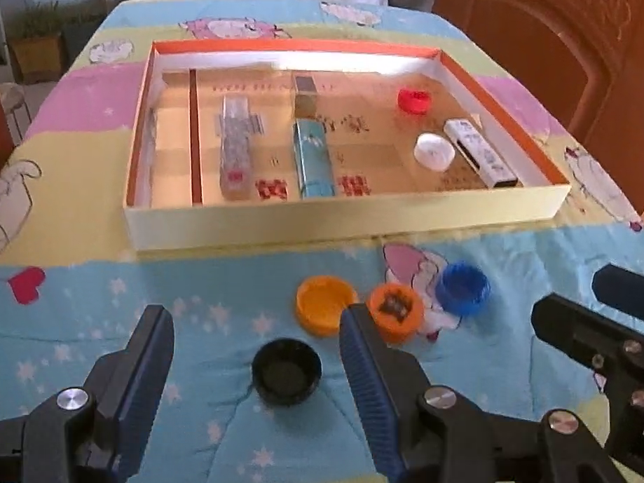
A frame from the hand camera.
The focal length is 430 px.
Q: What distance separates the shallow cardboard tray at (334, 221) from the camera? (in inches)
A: Approx. 9.3 in.
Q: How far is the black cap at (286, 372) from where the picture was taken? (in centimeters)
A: Approx. 17.7 cm.
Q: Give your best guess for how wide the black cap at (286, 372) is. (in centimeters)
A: Approx. 3.1 cm.
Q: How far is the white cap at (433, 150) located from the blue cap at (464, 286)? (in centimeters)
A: Approx. 12.0 cm.
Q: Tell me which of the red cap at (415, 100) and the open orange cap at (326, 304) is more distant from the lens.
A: The red cap.
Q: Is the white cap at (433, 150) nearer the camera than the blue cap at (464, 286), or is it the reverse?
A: The blue cap.
